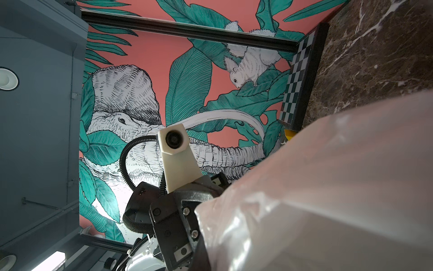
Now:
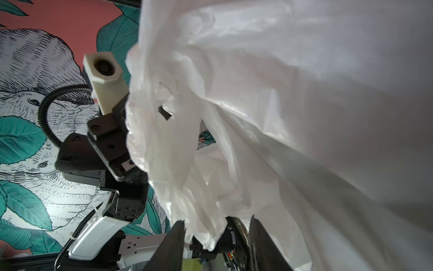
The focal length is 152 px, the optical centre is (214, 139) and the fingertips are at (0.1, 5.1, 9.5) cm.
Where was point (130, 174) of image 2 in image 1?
[181, 264]
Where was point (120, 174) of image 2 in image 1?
[170, 265]
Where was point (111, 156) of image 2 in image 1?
[166, 248]
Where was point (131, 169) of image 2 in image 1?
[182, 259]
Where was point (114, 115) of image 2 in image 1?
[174, 197]
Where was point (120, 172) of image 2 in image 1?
[171, 264]
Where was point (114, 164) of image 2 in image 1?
[167, 255]
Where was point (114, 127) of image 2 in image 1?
[173, 211]
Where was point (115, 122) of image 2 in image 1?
[175, 205]
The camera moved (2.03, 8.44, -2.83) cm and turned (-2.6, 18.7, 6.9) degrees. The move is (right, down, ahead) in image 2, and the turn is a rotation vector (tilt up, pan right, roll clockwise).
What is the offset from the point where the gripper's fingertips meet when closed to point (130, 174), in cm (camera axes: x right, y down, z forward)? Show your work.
In image 1: (181, 264)
Lens distortion: small
Without the rotation = (181, 264) rotated by (2.6, -18.7, -6.9) degrees = (143, 273)
Disparity in y = 273 - 174 = 99 px
Pixels from centre = 273 - 139 = 134 px
Depth = (focal length · move down - pixels from centre · move ahead) / disparity = (152 · 8.44 - 134 · (-2.83)) / 99 = (1282.88 - (-379.22)) / 99 = 1662.1 / 99 = 16.8 cm
Right of the camera ≈ -9.3 cm
Down from the camera ≈ 3.6 cm
From the fingertips = (right, down, depth) - fingertips = (-9.3, 3.6, 16.8) - (0.1, 5.1, 9.5) = (-9.4, -1.5, 7.3) cm
Between the fingers? no
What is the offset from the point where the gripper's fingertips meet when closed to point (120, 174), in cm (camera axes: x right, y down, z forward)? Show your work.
In image 1: (170, 265)
Lens distortion: small
Without the rotation = (170, 265) rotated by (2.6, -18.7, -6.9) degrees = (130, 279)
Disparity in y = 279 - 174 = 105 px
Pixels from centre = 279 - 139 = 140 px
Depth = (focal length · move down - pixels from centre · move ahead) / disparity = (152 · 8.44 - 140 · (-2.83)) / 105 = (1282.88 - (-396.2)) / 105 = 1679.08 / 105 = 16.0 cm
Right of the camera ≈ -9.9 cm
Down from the camera ≈ 3.5 cm
From the fingertips = (right, down, depth) - fingertips = (-9.9, 3.5, 16.0) - (0.1, 5.1, 9.5) = (-10.0, -1.6, 6.5) cm
Between the fingers? no
